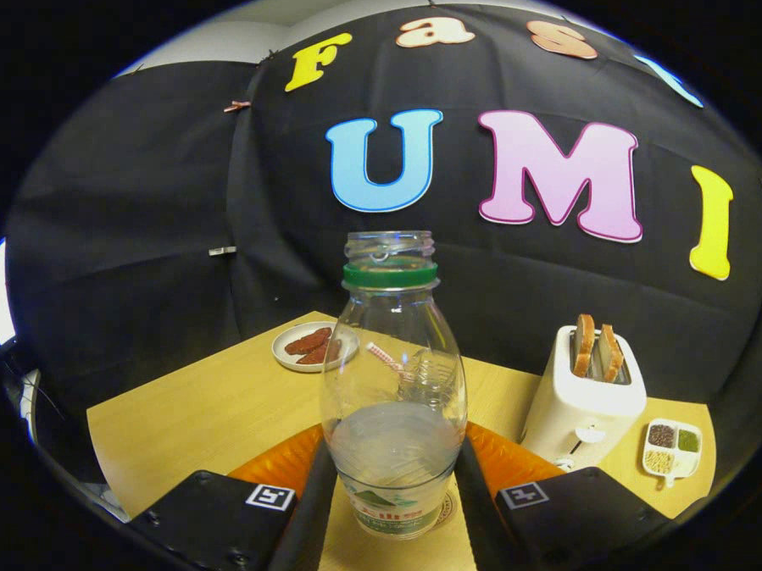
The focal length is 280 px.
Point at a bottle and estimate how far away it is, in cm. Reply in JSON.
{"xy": [392, 394], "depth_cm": 9.0}
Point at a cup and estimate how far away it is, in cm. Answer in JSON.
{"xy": [433, 380], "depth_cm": 9.3}
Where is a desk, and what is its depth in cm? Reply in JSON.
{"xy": [186, 418], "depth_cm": 34.3}
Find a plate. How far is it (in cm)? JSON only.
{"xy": [280, 350], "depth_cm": 57.9}
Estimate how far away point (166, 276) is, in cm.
72.4
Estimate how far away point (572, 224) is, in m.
0.43
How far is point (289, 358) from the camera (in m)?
0.55
